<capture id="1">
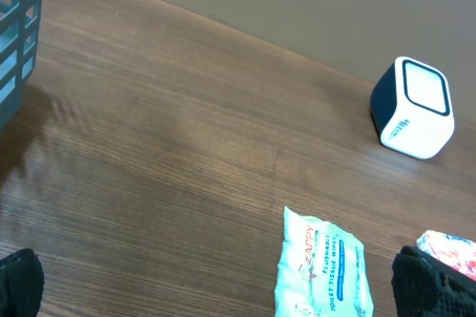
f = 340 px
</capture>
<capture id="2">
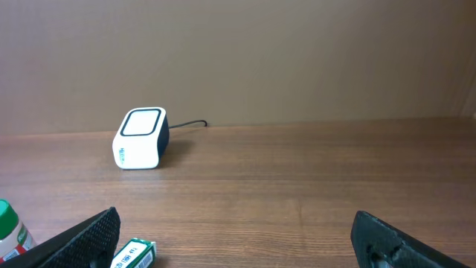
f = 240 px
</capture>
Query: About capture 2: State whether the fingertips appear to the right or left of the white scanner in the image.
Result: right
